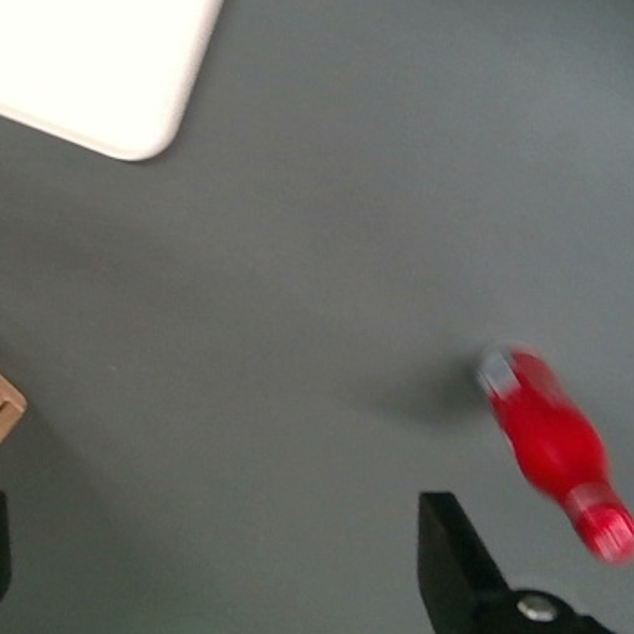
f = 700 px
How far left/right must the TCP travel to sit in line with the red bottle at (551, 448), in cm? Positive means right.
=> 18.6
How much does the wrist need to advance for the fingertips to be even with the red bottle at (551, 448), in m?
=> 0.242
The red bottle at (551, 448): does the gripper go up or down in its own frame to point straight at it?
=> down
